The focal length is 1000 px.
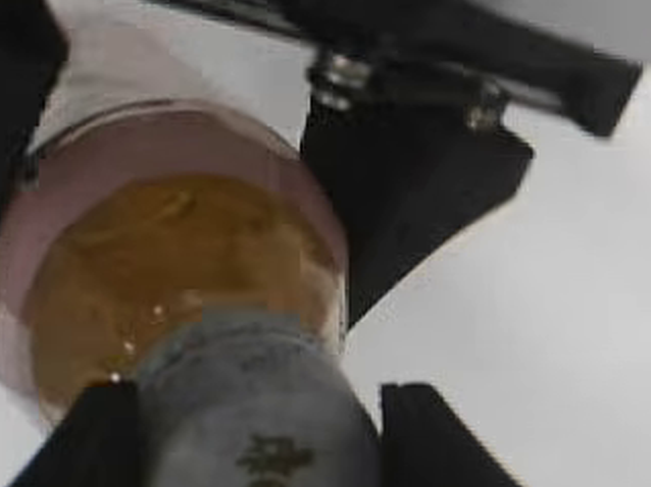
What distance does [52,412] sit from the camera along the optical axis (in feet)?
0.46

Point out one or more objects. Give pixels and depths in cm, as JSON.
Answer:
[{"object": "grey cap", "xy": [264, 483], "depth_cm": 10.7}]

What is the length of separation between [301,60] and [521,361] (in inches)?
5.71

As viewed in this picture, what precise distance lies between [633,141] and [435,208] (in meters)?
0.22

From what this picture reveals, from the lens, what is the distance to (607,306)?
1.272 ft

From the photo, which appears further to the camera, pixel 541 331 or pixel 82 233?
pixel 541 331

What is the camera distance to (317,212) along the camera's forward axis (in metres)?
0.16

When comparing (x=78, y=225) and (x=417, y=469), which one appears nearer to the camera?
(x=417, y=469)

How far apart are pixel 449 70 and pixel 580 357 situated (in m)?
0.25

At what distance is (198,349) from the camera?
0.380 feet

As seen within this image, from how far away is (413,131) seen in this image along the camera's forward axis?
17.4 cm

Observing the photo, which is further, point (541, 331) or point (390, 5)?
point (541, 331)

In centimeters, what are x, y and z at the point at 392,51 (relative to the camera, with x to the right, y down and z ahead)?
(1.0, -2.9, 15.0)

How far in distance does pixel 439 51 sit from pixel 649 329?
0.878ft

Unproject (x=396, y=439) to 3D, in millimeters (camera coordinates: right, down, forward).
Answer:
(7, 20, 104)

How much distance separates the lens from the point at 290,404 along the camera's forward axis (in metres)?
0.11

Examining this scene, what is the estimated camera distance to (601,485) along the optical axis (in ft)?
1.35

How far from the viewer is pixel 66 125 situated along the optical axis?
0.16 meters
